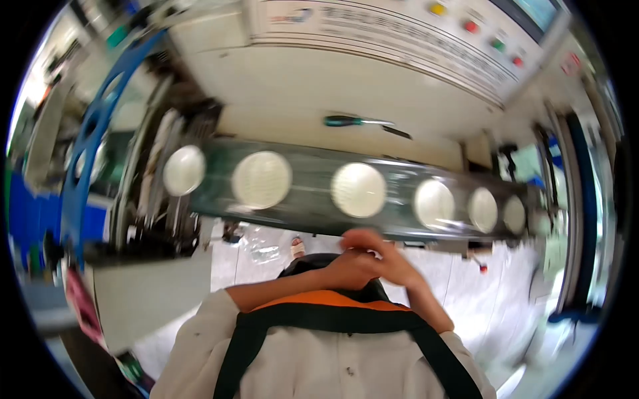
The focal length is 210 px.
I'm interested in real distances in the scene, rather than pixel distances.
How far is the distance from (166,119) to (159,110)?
35 millimetres

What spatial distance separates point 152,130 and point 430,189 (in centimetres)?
70.2

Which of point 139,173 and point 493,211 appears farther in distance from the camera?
point 493,211

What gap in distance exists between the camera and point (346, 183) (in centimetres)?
41.0

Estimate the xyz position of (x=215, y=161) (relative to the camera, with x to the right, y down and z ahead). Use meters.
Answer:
(-0.372, -0.099, 0.675)

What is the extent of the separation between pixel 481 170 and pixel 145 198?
3.660 feet

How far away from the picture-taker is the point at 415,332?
0.622 feet

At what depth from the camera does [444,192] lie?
0.428 meters

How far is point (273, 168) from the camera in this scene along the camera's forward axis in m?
0.408

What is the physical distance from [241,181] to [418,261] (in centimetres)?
129.8

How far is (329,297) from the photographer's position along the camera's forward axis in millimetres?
263

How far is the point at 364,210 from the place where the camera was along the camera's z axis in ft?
1.333

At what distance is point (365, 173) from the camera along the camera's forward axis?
0.416 m

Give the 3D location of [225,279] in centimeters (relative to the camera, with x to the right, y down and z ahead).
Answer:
(-63.6, 62.8, 120.6)

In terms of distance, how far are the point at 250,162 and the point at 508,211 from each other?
28.81 inches

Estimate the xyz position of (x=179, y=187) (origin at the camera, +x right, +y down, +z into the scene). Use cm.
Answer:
(-32.6, -0.2, 40.5)

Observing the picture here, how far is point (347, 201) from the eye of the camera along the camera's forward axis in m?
0.407

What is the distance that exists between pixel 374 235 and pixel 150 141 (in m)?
0.552

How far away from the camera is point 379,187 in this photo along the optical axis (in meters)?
0.414
